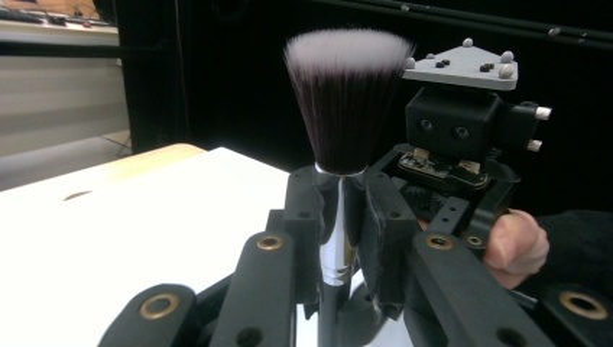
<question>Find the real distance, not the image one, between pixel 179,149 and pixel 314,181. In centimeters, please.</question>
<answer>58.4</answer>
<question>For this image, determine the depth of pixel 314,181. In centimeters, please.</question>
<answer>9.2</answer>
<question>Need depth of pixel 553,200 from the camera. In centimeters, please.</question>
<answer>104.5</answer>
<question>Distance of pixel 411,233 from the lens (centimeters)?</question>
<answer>7.5</answer>
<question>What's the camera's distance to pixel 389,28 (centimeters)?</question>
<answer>103.4</answer>
